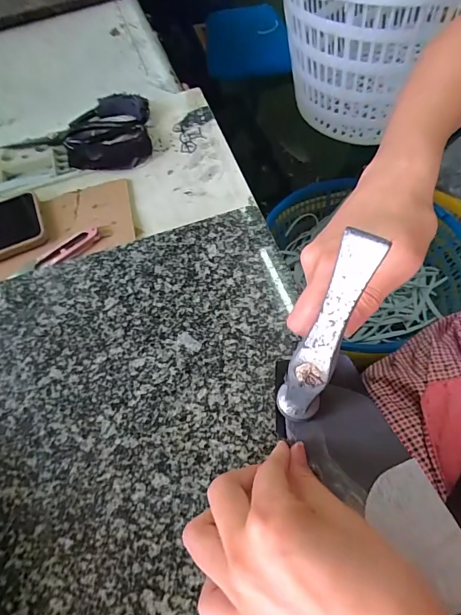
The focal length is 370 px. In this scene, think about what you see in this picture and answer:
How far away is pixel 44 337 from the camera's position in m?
0.320

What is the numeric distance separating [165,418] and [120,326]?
0.300 feet

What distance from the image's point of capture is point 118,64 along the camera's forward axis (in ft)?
2.067

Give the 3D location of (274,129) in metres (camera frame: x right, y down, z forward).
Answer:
(0.174, -0.707, 1.472)

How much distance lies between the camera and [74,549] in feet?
0.792

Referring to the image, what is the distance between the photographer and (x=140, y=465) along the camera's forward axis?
263mm

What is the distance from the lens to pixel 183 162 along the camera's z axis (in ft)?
1.440

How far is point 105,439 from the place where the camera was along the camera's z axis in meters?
0.274

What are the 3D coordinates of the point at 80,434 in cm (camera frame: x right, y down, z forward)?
(-11.3, 9.6, 27.7)

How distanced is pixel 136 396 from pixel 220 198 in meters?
0.232

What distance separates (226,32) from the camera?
1.060 meters

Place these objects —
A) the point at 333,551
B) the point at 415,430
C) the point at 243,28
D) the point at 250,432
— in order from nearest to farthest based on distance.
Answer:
the point at 333,551
the point at 250,432
the point at 415,430
the point at 243,28

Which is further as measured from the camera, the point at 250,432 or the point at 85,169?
the point at 85,169

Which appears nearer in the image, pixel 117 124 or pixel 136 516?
pixel 136 516

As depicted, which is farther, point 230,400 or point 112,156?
point 112,156

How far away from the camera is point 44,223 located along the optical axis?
0.399m

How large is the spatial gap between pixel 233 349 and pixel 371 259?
5.91 inches

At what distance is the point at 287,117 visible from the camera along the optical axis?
1.385 metres

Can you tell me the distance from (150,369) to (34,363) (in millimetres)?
100

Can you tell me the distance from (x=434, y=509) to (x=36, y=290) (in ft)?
1.165

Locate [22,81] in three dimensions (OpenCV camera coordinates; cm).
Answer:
(-34.8, -37.9, 61.8)

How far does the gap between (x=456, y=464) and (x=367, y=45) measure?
641mm

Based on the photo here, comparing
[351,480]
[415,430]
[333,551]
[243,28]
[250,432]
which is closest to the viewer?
[333,551]
